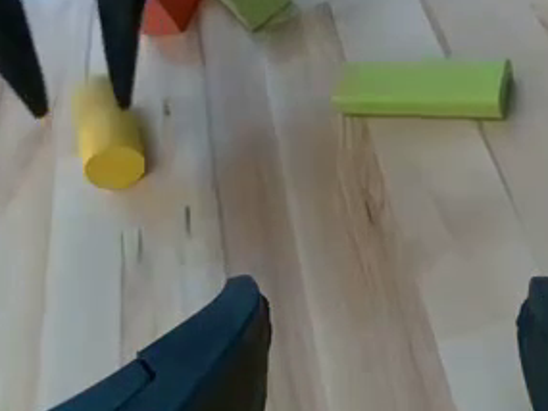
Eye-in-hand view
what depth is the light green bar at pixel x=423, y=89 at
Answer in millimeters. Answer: 257
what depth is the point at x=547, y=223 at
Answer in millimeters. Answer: 217
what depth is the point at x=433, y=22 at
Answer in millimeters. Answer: 292
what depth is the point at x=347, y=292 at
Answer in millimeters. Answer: 240
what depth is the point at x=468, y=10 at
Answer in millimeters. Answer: 286
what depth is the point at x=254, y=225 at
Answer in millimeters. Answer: 278
